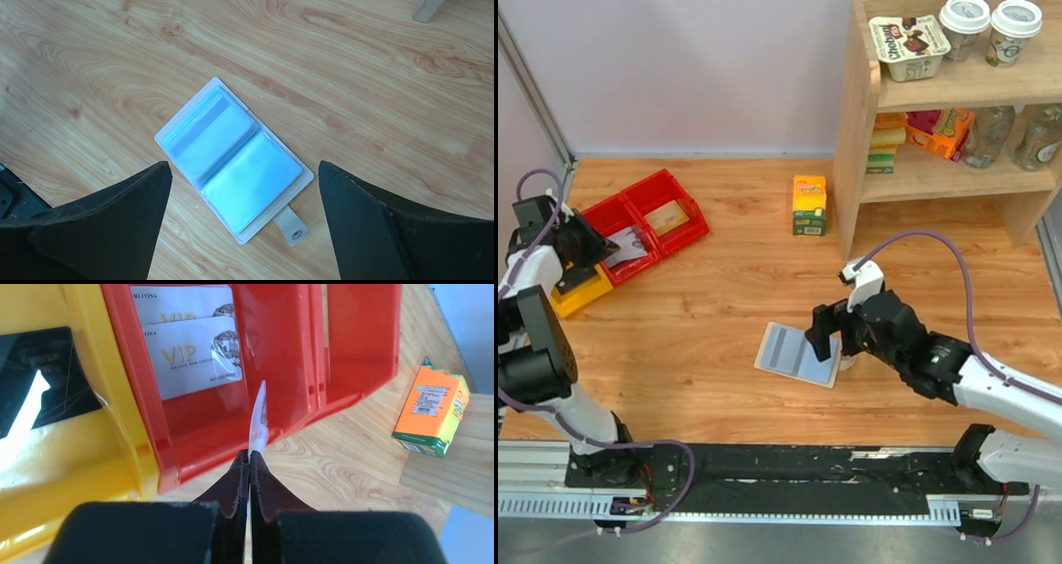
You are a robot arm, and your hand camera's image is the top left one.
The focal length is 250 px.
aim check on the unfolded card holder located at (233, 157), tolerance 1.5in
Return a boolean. False
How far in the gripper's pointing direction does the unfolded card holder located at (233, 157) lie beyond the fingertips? Roughly 7.5cm.
